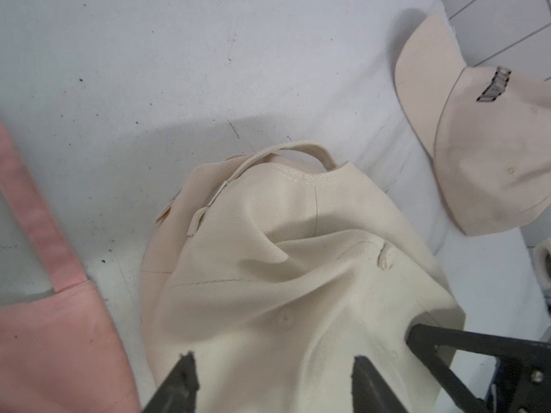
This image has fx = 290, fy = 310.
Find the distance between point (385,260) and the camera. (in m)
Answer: Point (385,260) sits 0.169 m from the camera.
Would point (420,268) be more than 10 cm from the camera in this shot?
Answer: yes
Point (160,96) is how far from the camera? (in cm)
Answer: The camera sees point (160,96) at a depth of 21.2 cm.
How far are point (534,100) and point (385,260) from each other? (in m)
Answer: The estimated distance from point (385,260) to point (534,100) is 0.294 m.
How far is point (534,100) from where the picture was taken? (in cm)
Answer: The camera is separated from point (534,100) by 31.8 cm.
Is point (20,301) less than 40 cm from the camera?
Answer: yes
